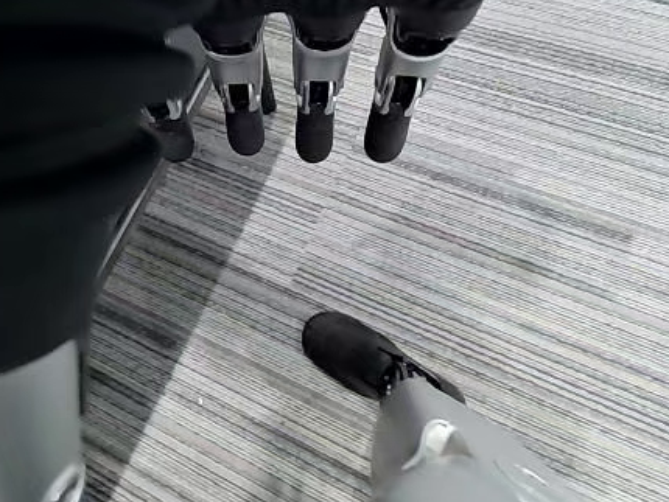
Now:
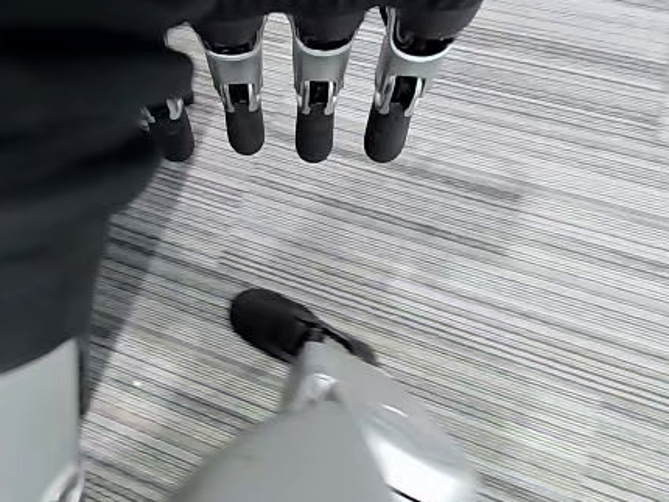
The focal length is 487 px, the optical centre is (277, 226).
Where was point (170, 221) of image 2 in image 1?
[243, 232]
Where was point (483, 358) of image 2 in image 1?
[585, 413]
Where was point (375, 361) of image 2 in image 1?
[462, 404]
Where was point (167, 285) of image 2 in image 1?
[237, 299]
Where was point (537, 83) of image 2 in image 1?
[650, 115]
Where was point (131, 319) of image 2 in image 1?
[198, 331]
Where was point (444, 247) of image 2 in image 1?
[543, 286]
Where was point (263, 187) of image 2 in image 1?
[343, 204]
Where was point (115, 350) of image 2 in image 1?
[180, 363]
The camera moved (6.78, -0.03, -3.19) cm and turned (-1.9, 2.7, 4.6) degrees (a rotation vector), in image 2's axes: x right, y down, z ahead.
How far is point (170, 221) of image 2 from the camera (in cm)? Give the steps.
Same point in image 1: (243, 232)
Lens distortion: small
With the camera's turn undone = (243, 232) rotated by (1.9, -2.7, -4.6) degrees = (220, 219)
Shift in x = 220 - 170 = 50 px
Pixels from centre = 220 - 277 = -57 px
Depth = (focal length * move right - pixels from centre * move ahead) / shift = (487 * 6.78 - (-57) * (-3.19)) / 50 = (3301.86 - 181.83) / 50 = 3120.03 / 50 = 62.4 cm
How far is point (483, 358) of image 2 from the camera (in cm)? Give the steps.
Same point in image 1: (585, 413)
Lens distortion: small
With the camera's turn undone = (585, 413) rotated by (1.9, -2.7, -4.6) degrees = (563, 366)
Shift in x = 563 - 483 = 80 px
Pixels from centre = 563 - 277 = 286 px
Depth = (focal length * move right - pixels from centre * move ahead) / shift = (487 * 6.78 - 286 * (-3.19)) / 80 = (3301.86 - (-912.34)) / 80 = 4214.2 / 80 = 52.7 cm
